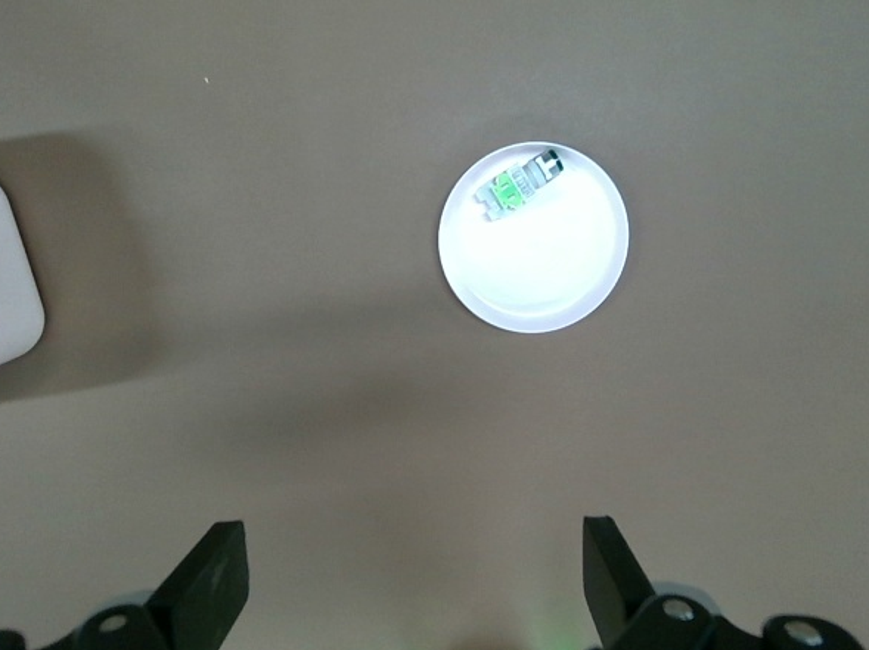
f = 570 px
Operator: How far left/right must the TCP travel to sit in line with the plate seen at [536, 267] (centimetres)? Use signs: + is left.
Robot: -9.9
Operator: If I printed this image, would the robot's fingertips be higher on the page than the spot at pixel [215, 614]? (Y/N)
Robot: Y
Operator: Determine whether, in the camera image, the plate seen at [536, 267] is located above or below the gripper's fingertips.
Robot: above
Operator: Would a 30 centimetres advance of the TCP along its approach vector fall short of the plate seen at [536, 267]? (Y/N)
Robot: Y
